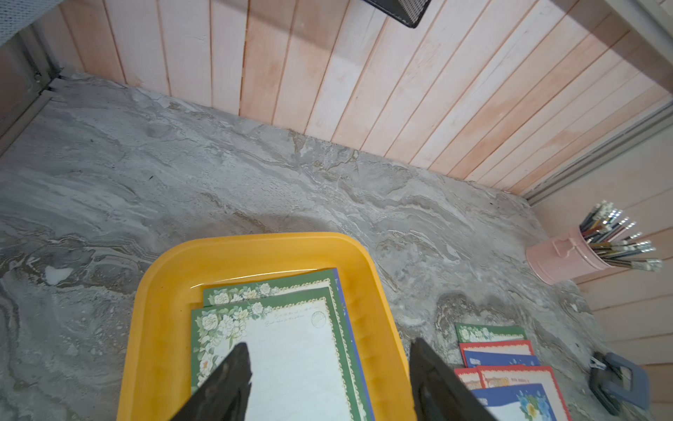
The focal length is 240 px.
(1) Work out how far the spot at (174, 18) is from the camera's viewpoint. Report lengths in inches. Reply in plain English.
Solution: The depth of the spot at (174, 18) is 12.8 in.
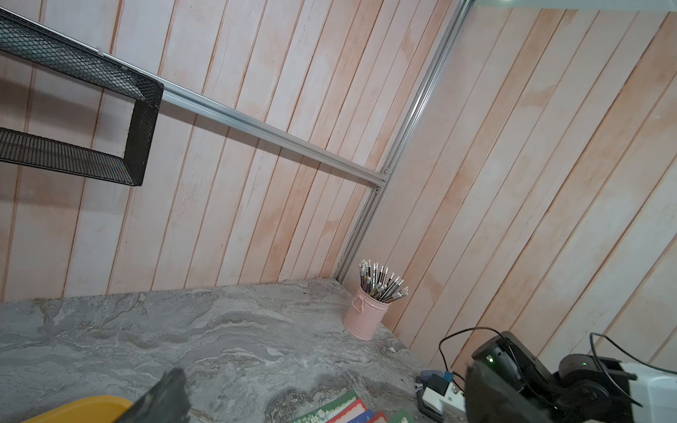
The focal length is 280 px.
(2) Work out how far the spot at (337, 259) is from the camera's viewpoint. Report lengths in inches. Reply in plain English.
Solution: The depth of the spot at (337, 259) is 38.3 in.
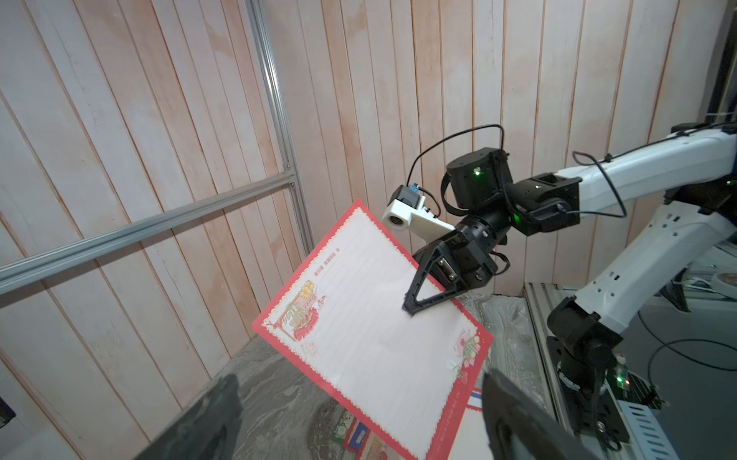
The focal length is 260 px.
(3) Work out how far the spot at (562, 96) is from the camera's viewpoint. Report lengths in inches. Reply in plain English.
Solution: The depth of the spot at (562, 96) is 22.5 in.
